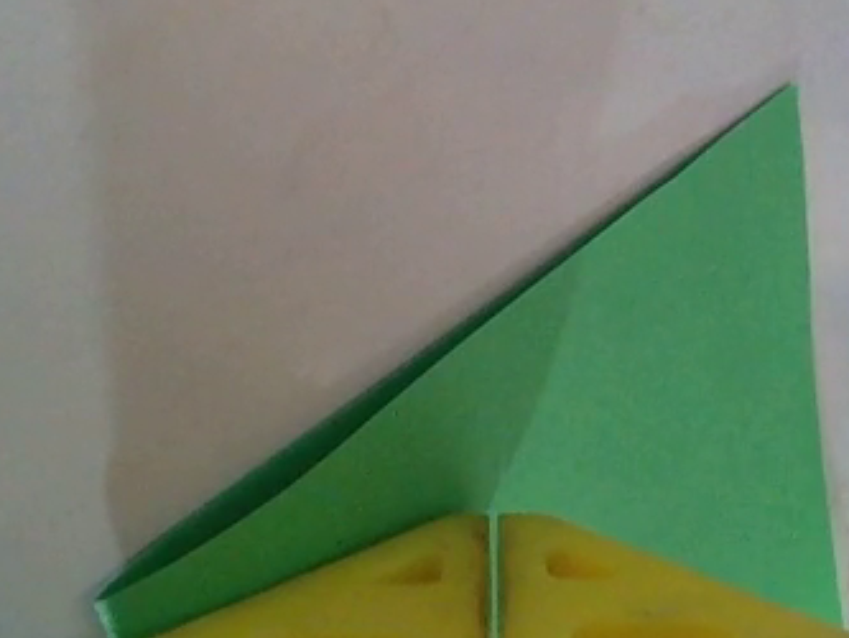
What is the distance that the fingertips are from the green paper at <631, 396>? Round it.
3cm

